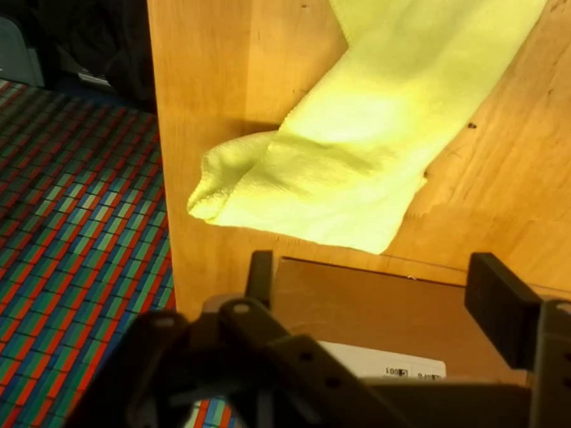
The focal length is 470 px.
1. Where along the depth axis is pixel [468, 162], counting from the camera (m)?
That's 0.329 m.
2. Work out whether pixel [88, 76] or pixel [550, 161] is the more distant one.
pixel [88, 76]
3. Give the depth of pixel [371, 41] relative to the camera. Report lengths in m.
About 0.254 m.
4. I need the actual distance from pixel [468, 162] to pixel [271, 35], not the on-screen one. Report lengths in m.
It comes to 0.162 m.
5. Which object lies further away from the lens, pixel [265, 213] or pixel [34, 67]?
Looks like pixel [34, 67].
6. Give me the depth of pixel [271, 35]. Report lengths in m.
I'd say 0.290 m.
